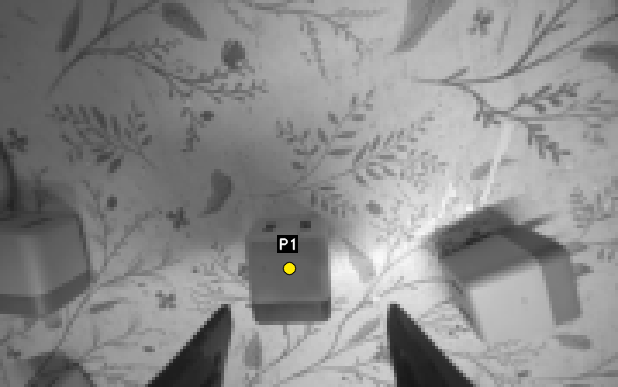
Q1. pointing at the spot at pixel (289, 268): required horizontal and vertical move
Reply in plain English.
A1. 0.9 cm to the left and 1.2 cm up to line up with the spot at pixel (289, 268).

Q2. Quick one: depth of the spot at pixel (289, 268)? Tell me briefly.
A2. About 10.3 cm.

